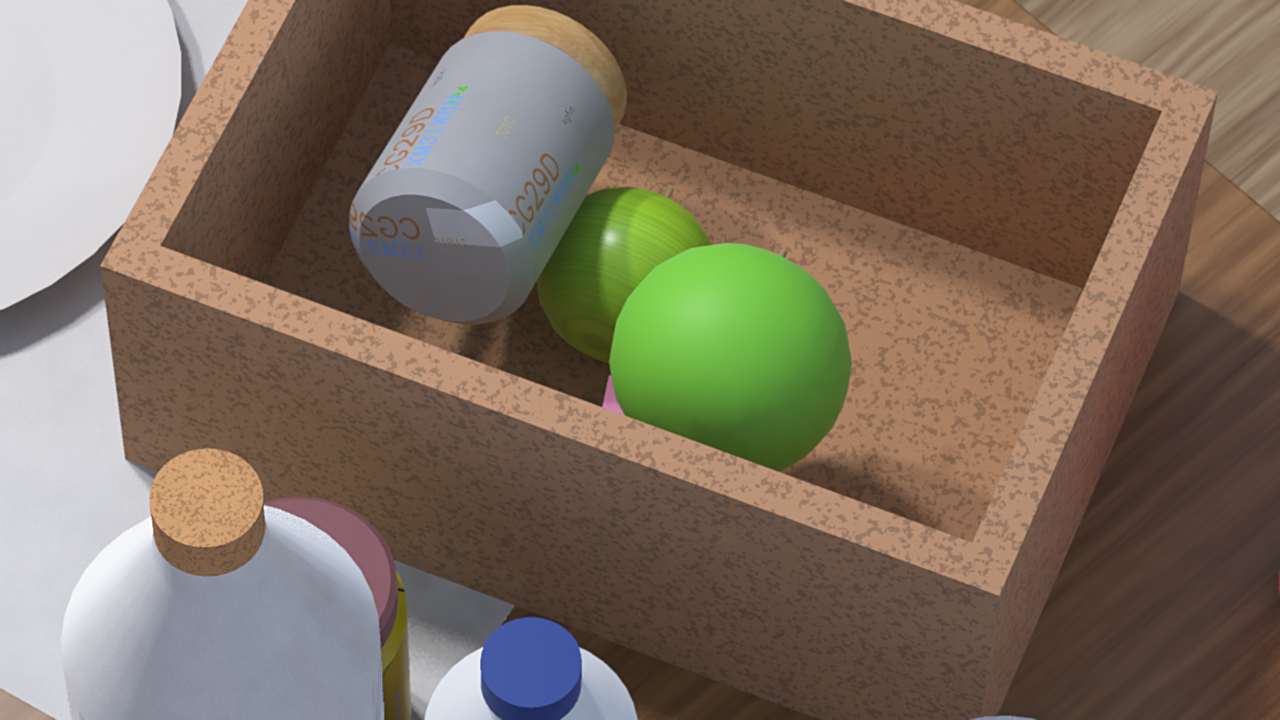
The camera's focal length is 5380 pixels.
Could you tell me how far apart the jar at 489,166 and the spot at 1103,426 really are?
around 0.22 metres
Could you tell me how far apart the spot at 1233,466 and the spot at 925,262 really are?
around 0.13 metres
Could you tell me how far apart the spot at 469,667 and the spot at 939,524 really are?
around 0.22 metres
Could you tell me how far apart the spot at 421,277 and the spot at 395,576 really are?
around 0.13 metres
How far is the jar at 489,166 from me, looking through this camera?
around 1.71 metres
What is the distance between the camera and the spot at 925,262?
around 1.83 metres
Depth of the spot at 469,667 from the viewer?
around 1.62 metres
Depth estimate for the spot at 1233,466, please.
around 1.79 metres
